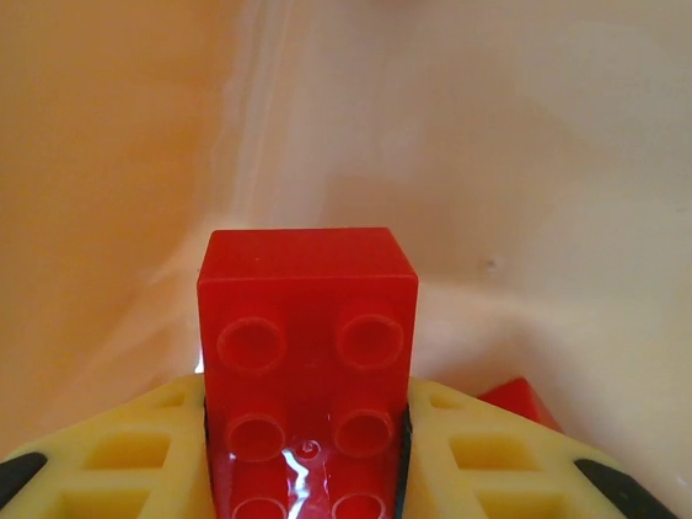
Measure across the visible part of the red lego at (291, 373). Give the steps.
True size ≈ 3.0 cm
Edges: (205, 373), (407, 373)
Size in the image = 407 - 205 = 202 px
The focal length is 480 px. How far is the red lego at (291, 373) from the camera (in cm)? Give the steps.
Distance = focal length * true size / size in the image = 480 * 3.0 / 202 = 7.1 cm
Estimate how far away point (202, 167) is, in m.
0.110
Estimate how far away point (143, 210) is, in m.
0.099
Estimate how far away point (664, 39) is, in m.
0.090
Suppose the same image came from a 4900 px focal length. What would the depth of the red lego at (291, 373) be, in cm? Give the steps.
Distance = focal length * true size / size in the image = 4900 * 3.0 / 202 = 72.8 cm
